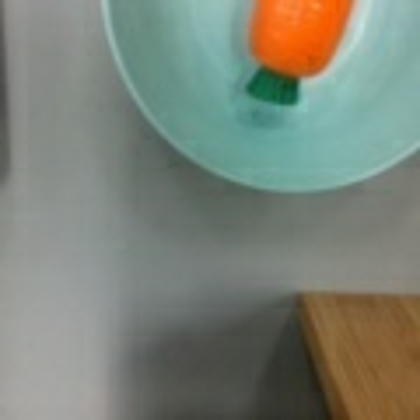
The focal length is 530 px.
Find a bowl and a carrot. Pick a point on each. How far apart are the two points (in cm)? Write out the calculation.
Bowl: pixel (201, 131), depth ≈ 19.8 cm
Carrot: pixel (299, 29), depth ≈ 18.3 cm
Gap in the image plane ≈ 4.7 cm
Depth gap = 19.8 - 18.3 = 1.5 cm
Straight-line distance = √(gap in the image plane² + depth gap²) = √(4.7² + 1.5²) = 4.9 cm
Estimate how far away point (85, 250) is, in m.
0.246
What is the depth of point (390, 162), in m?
0.186
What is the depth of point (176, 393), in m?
0.277
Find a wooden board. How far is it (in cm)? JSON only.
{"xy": [369, 351], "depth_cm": 21.8}
